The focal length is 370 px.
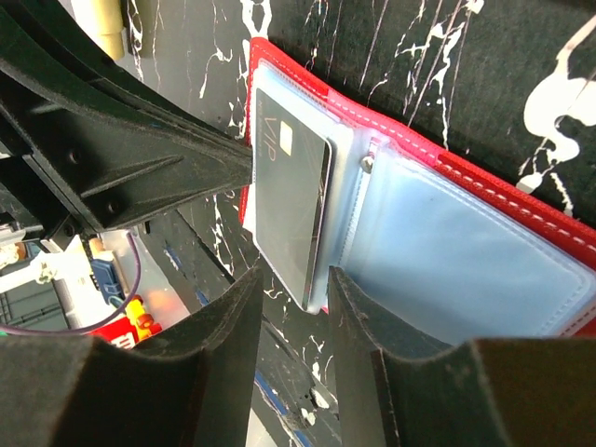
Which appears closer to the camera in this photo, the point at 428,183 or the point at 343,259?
the point at 428,183

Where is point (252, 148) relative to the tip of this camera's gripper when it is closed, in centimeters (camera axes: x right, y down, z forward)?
(-2.0, -5.7, 2.2)

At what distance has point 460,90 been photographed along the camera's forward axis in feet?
0.317

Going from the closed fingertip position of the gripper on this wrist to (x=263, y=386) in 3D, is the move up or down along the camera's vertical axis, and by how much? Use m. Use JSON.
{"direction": "down", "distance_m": 0.109}

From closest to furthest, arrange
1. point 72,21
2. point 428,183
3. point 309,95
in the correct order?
point 428,183 → point 309,95 → point 72,21

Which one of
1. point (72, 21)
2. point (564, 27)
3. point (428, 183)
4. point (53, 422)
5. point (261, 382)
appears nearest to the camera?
point (53, 422)

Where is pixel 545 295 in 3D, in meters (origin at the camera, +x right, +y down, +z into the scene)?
(0.059, 0.016, 0.087)

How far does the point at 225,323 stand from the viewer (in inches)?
3.41

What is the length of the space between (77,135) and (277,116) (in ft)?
0.291

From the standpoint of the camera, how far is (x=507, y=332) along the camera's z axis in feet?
0.317

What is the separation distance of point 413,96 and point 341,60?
0.032 meters

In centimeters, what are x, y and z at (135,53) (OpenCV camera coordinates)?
(-12.7, -13.5, 28.2)

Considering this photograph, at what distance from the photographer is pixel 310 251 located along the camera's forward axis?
0.147 m

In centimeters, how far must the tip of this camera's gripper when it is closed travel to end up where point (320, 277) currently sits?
1.1

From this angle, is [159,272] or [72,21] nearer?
[72,21]

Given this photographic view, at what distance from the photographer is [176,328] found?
85mm

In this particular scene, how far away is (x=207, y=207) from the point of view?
26.4 cm

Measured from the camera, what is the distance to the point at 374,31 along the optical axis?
0.365ft

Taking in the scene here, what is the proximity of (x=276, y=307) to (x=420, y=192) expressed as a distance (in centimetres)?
14.4

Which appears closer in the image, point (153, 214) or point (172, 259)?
point (153, 214)

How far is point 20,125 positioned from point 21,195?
0.031 m

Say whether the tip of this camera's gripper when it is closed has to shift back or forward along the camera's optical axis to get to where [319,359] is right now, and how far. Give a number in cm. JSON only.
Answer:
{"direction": "forward", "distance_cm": 5.5}

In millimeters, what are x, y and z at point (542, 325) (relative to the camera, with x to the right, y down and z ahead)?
(60, 24, 89)

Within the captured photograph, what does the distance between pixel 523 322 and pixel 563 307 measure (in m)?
0.011

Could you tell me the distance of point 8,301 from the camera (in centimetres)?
242.8

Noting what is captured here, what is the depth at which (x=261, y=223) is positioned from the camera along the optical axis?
7.18 inches

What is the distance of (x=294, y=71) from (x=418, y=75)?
50 millimetres
